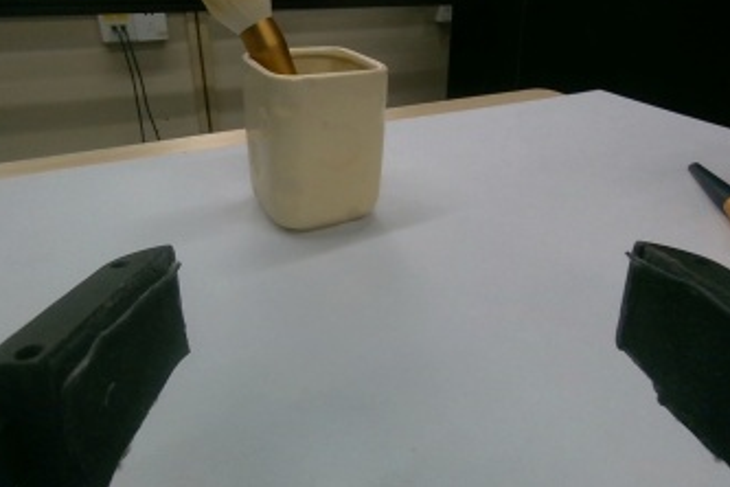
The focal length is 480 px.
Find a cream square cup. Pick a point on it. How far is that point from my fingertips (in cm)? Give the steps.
Where the fingertips would meet: at (394, 264), depth ≈ 11.4 cm
Cream square cup: at (312, 110), depth ≈ 28.8 cm
Forward = object depth - fingertip depth = 28.8 - 11.4 = 17.4 cm
Right of the fingertips ≈ -3.5 cm
Down from the fingertips ≈ -8.1 cm
Straight-line distance = √(forward² + right² + down²) = √(17.4² + (-3.5)² + (-8.1)²) = 19.5 cm
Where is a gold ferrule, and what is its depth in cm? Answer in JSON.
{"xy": [264, 40], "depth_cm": 30.7}
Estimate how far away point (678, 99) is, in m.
1.126
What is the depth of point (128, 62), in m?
1.327
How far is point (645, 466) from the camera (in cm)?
19.4
